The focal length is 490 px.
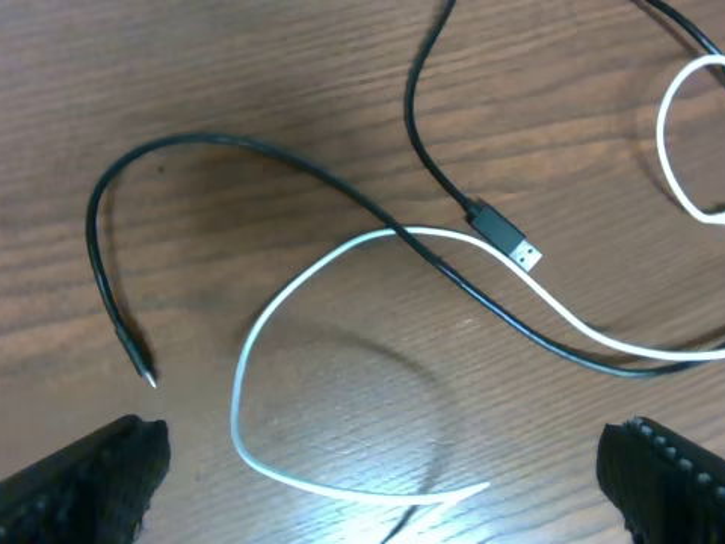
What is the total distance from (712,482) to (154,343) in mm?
226

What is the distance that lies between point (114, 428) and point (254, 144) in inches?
7.54

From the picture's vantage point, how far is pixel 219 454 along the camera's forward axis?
0.232 metres

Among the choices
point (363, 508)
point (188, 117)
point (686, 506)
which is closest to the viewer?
point (686, 506)

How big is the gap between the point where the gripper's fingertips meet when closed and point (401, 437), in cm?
15.3

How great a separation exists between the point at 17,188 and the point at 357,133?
6.61 inches

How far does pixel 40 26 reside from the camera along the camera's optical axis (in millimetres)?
257

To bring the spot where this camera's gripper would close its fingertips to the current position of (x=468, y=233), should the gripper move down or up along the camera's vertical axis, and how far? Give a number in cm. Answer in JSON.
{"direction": "up", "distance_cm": 5.4}

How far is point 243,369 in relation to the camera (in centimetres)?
23.9

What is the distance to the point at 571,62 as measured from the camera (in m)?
0.278

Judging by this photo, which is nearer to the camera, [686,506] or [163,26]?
[686,506]

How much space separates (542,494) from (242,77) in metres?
0.264

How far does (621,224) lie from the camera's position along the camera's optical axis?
266 mm

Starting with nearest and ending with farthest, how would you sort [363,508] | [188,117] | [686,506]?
[686,506] < [363,508] < [188,117]

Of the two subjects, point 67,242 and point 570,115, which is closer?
point 67,242

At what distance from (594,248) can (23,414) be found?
293mm

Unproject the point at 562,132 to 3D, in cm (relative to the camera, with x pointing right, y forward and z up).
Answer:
(11.3, 27.1, 7.9)

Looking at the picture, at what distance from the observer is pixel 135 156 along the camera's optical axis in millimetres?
250

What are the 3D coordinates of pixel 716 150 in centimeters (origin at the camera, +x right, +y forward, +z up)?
(21.0, 27.7, 7.2)

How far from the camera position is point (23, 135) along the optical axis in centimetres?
24.8

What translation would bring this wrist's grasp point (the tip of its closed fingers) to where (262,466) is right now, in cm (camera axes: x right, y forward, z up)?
(-5.1, 13.7, -5.7)

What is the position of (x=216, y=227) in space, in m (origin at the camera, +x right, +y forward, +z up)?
(-0.072, 0.248, 0.022)

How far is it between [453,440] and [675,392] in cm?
12.5

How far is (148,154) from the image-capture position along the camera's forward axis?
0.824 ft

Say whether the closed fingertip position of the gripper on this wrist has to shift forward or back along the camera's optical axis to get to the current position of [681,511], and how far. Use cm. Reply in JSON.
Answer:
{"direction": "back", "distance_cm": 2.2}

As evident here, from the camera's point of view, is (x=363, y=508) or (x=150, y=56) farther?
(x=150, y=56)

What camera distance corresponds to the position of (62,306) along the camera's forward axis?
0.778 feet
